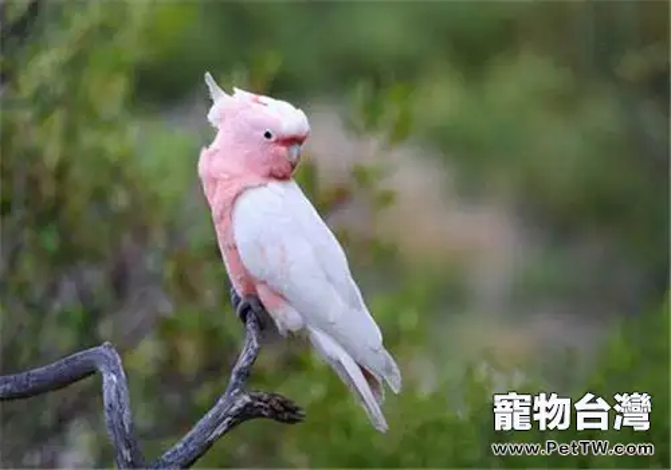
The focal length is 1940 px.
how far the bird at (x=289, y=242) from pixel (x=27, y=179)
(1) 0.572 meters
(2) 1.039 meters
1

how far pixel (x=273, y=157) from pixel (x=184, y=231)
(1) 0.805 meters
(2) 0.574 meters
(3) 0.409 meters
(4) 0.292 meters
2

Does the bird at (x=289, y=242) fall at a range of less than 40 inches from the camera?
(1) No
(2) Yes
1

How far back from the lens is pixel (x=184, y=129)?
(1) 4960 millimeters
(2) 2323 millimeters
2

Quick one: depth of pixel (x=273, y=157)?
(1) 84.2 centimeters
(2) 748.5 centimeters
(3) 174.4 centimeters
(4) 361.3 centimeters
3

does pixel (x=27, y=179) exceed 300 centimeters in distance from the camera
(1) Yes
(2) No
2

